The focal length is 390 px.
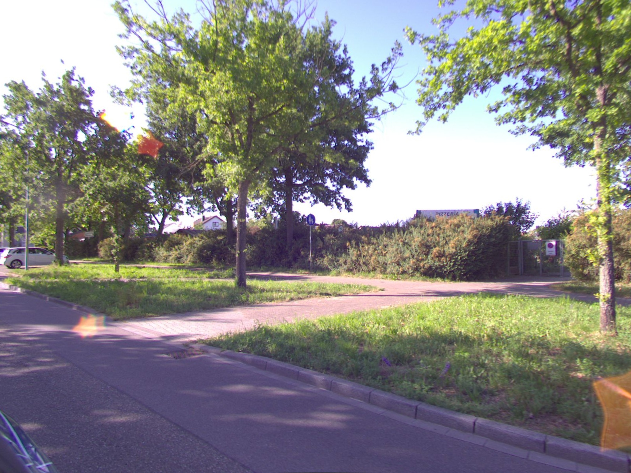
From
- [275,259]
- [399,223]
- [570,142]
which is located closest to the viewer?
[570,142]

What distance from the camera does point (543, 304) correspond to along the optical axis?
8.97 m

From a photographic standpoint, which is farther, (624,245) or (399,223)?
(399,223)

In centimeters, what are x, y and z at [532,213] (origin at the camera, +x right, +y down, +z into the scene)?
(1075, -108, 1926)

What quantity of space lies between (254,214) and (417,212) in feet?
46.5

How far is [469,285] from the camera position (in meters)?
14.3

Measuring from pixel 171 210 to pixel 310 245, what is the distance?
1966 cm

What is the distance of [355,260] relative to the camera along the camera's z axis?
18.3m

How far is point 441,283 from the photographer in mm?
15071

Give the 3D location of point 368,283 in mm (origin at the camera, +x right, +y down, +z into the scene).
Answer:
(2036, 1778, 15071)

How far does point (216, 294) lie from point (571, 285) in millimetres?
11726

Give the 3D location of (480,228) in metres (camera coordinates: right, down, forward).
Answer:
(6.86, -0.33, 16.20)

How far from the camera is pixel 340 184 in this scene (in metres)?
23.9

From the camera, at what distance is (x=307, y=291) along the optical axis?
12605 millimetres

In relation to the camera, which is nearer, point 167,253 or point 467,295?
point 467,295

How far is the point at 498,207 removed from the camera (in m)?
19.5

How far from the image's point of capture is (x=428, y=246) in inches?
640

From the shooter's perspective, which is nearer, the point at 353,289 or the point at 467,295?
the point at 467,295

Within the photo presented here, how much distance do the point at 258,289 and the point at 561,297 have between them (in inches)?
349

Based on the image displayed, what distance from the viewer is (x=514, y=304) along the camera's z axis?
9012mm

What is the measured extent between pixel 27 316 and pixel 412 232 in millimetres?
13951

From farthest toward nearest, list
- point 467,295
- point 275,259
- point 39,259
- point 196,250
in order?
point 39,259, point 196,250, point 275,259, point 467,295

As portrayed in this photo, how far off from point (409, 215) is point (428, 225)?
1.62m
